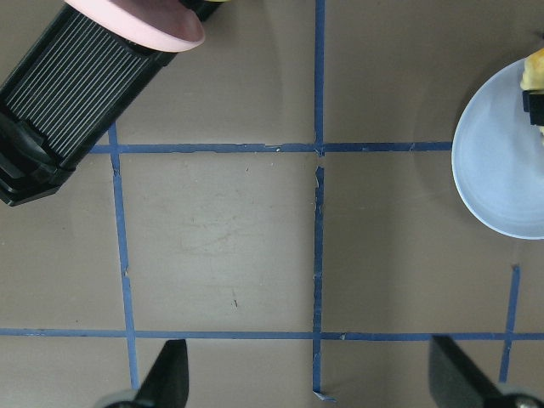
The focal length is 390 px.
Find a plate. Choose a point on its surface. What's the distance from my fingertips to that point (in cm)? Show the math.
Where the fingertips would meet: at (304, 346), depth ≈ 16.0 cm
Plate: at (497, 150), depth ≈ 44.3 cm
Forward = object depth − fingertip depth = 44.3 − 16.0 = 28.3 cm
Right of the fingertips ≈ 23.9 cm
Down from the fingertips ≈ -11.9 cm
Distance = √(forward² + right² + down²) = √(28.3² + 23.9² + (-11.9)²) = 38.9 cm
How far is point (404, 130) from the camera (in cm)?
44.5
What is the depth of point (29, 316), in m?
0.51
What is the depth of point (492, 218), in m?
0.45
